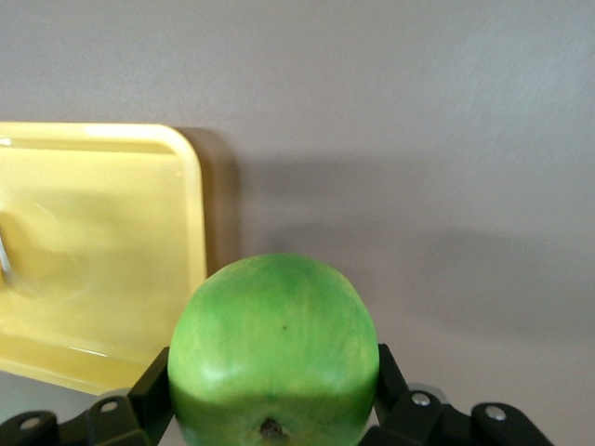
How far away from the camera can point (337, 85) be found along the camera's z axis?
0.246 m

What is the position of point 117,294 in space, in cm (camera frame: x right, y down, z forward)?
(-17.8, 6.8, 35.0)

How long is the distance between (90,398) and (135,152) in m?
0.292

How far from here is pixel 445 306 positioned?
0.861 feet

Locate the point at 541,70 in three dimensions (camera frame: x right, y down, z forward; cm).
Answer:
(14.3, -9.1, 21.1)

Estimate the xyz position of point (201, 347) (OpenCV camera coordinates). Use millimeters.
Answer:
(-30, 37, 108)

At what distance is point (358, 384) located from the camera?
0.110 m

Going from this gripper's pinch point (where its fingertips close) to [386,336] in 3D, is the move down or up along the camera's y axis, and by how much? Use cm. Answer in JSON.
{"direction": "down", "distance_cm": 2.9}

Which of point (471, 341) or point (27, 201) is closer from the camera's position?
point (471, 341)

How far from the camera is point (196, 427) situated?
0.110 metres

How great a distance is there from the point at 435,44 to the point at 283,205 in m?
0.150

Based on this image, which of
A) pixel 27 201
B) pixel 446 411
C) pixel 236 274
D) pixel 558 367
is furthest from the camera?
pixel 27 201

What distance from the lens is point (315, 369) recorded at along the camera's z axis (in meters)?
0.103

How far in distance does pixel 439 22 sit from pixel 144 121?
231 millimetres

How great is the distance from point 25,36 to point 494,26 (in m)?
0.369

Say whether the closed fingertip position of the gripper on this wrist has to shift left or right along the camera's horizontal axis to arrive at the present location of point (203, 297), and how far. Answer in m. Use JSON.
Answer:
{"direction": "left", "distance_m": 0.022}

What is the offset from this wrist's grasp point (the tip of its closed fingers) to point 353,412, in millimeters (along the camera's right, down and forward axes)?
(27, -2, -53)

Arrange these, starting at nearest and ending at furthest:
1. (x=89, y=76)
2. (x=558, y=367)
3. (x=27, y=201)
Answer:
(x=558, y=367) < (x=89, y=76) < (x=27, y=201)

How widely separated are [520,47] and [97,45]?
12.20 inches

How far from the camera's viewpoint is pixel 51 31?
300 mm

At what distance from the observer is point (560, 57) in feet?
0.679

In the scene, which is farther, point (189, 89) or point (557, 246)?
point (189, 89)

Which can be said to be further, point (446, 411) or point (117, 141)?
point (117, 141)

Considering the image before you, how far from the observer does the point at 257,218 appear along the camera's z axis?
11.37 inches

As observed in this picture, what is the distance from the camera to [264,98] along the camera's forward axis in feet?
0.862

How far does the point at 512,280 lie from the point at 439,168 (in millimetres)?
92

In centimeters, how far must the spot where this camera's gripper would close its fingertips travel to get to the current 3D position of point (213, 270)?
16.4
